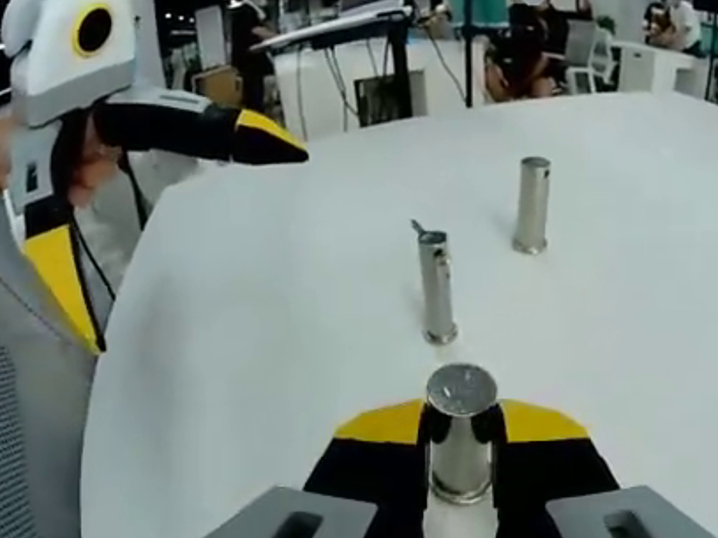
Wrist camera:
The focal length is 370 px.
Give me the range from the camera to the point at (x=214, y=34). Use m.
3.968
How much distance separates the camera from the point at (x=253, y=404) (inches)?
7.1
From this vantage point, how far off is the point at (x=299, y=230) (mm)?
314
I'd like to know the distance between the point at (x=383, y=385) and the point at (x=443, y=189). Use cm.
21.3
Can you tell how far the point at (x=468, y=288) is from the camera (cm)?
22.0
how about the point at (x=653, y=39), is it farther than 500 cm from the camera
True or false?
false
